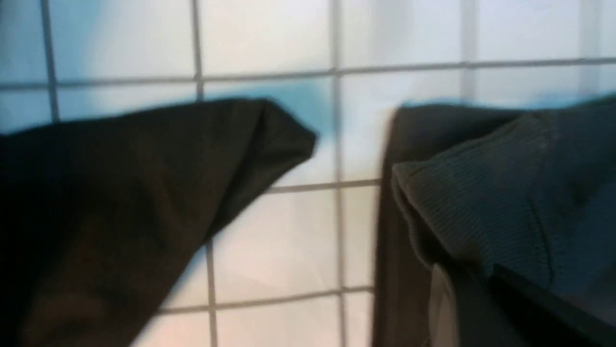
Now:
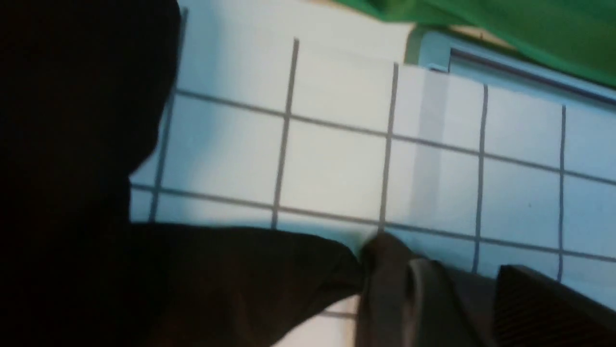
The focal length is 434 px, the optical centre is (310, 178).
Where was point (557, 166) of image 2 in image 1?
out of view
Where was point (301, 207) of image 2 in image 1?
[230, 73]
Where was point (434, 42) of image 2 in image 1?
out of view
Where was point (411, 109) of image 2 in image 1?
out of view
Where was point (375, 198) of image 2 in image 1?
[323, 43]
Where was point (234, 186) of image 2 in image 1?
[142, 63]
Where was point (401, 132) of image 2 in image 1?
out of view
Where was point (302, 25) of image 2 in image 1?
out of view
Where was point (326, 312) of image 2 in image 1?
[286, 189]
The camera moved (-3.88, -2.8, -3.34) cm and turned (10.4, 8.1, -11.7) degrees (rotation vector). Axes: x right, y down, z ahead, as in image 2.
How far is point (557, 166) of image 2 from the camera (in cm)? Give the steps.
In image 1: out of view, so can't triangulate
Depth by eye ≈ 21.5 cm
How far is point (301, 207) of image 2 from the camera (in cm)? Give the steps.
In image 1: (230, 73)
Lens distortion: small
Corrected for the turn = (230, 73) rotated by (-10.4, -8.1, 11.7) degrees = (184, 131)
Parallax in x = 184 − 301 = -117 px
Pixels from centre = 184 − 310 = -126 px
Depth = (focal length × move right − pixels from centre × move ahead) / parallax = (434 × (-3.88) − (-126) × (-3.34)) / (-117) = (-1683.92 − 420.84) / (-117) = -2104.76 / (-117) = 18.0 cm
